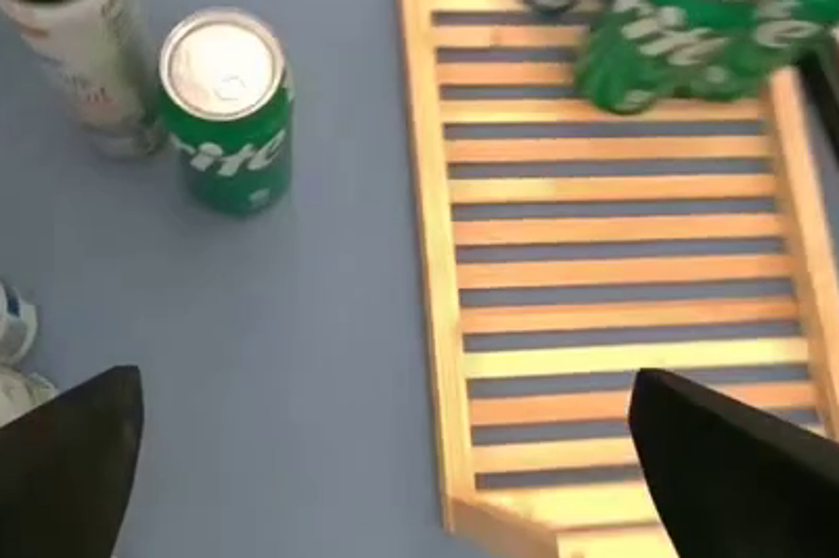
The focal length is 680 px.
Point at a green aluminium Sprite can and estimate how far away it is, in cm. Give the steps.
Pixel: (222, 57)
Opposite edges: (168, 119), (291, 103)
Size in the image = sqrt((291 - 168)^2 + (119 - 103)^2) = 124 px
Real size ≈ 5.7 cm
Depth = focal length * real size / size in the image = 680 * 5.7 / 124 = 31.3 cm
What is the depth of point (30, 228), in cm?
40.4
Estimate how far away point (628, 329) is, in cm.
41.5
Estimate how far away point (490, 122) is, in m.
0.440
